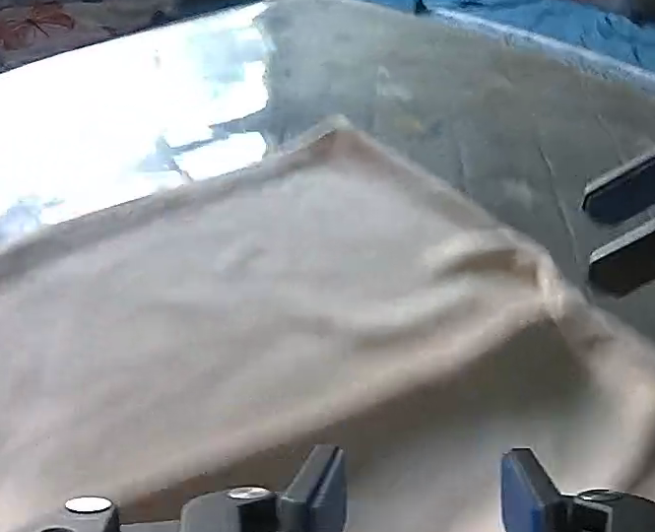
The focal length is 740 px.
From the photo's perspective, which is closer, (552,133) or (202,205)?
(202,205)

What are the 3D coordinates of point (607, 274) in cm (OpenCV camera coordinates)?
(8.3, 0.2, 20.7)

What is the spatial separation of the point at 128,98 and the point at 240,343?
12.24 inches

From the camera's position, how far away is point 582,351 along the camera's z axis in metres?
0.260

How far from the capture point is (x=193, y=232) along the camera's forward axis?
0.359 metres

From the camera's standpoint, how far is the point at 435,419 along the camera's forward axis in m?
0.244

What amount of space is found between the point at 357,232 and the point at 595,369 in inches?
5.61

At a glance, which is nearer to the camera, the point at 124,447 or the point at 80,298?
the point at 124,447

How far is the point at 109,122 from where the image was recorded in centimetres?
49.5

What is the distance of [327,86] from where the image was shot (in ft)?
1.777

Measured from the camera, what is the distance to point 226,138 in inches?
18.28

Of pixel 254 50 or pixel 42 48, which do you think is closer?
pixel 254 50

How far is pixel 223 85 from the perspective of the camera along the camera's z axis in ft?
1.802

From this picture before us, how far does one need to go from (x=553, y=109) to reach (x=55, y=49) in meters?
1.528

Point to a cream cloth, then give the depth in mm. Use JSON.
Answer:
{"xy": [243, 312], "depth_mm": 307}

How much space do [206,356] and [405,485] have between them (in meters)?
0.099

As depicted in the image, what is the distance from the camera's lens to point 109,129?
0.482m

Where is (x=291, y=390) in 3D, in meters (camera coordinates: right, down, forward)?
(-0.014, 0.045, 0.263)
